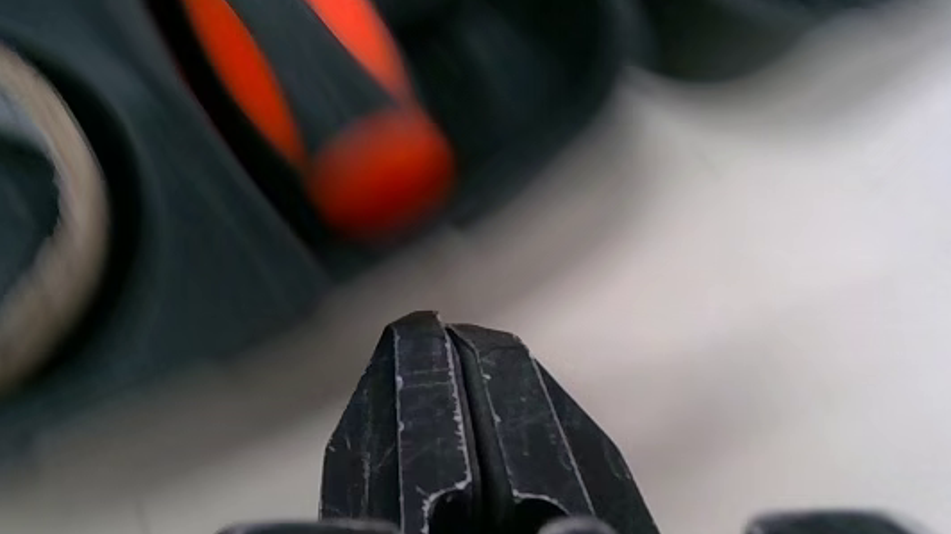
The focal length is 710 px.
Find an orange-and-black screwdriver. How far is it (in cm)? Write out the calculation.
Pixel: (299, 45)
Edges: (229, 93), (369, 0)
Size in pixels = sqrt((369 - 229)**2 + (93 - 0)**2) = 168 px
Actual size ~ 2.7 cm
Depth = focal length * actual size / size in pixels = 710 * 2.7 / 168 = 11.4 cm
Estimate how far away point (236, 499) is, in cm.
10.4
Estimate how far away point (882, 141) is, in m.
0.138
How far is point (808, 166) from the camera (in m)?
0.134
